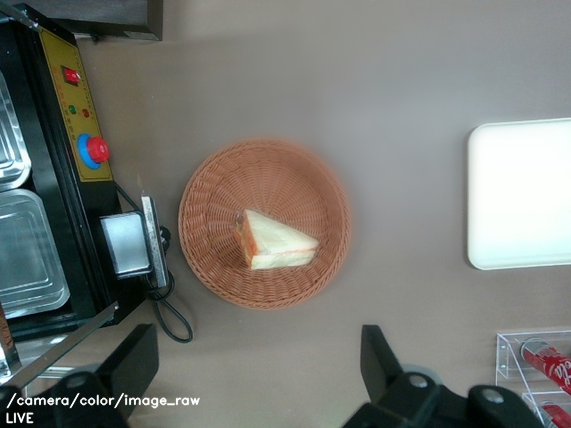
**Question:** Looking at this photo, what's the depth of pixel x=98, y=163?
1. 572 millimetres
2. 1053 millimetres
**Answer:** 1.

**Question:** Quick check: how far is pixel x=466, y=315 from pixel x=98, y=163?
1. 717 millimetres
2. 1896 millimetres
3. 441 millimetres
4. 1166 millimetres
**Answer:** 1.

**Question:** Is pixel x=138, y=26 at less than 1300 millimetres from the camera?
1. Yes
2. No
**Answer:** 1.

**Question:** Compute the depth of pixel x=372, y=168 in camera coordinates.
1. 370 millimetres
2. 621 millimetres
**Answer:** 2.

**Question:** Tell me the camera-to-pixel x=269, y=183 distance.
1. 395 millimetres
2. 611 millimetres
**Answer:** 2.

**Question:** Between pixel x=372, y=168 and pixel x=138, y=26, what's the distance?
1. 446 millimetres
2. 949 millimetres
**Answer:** 1.

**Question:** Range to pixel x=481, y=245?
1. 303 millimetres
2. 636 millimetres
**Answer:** 2.

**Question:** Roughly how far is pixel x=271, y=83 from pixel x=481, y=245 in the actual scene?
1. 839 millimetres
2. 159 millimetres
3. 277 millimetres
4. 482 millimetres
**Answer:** 4.

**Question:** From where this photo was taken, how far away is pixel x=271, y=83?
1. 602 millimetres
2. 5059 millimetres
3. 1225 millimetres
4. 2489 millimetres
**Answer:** 1.

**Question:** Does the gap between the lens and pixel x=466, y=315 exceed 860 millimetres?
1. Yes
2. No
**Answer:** 2.

